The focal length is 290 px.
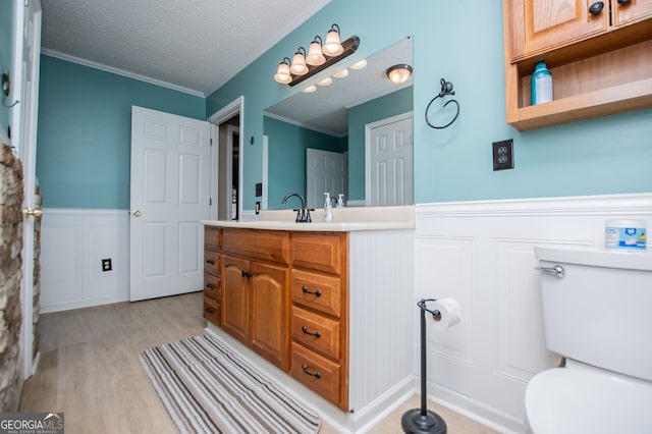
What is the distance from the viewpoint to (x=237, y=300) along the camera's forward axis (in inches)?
69.9

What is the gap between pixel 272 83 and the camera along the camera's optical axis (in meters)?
2.48

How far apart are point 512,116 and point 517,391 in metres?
1.07

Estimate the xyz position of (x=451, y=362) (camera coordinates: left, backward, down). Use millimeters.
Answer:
(-581, -1354, 671)

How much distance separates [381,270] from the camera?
4.21ft

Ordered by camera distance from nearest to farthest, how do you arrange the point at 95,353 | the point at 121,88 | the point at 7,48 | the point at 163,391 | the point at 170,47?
1. the point at 7,48
2. the point at 163,391
3. the point at 95,353
4. the point at 170,47
5. the point at 121,88

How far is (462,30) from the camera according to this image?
132 cm

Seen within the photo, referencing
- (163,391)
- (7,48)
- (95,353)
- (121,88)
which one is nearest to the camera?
(7,48)

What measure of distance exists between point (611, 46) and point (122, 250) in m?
3.83

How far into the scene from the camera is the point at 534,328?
1.13m

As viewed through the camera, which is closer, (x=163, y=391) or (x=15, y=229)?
(x=15, y=229)

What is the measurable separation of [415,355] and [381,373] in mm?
268

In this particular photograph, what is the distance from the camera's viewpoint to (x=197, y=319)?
2.51 meters

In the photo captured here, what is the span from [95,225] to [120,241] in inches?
10.7

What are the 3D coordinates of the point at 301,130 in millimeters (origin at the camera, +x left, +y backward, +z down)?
(188, -2203, -647)

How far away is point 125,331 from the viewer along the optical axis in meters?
2.22

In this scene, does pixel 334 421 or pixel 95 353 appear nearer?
pixel 334 421

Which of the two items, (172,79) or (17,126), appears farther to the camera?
(172,79)

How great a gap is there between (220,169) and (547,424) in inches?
149

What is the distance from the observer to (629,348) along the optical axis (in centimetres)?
81

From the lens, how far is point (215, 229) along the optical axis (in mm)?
2076

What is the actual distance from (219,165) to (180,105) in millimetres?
803

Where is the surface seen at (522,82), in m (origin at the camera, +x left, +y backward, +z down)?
(-0.78, -1.17, -0.54)
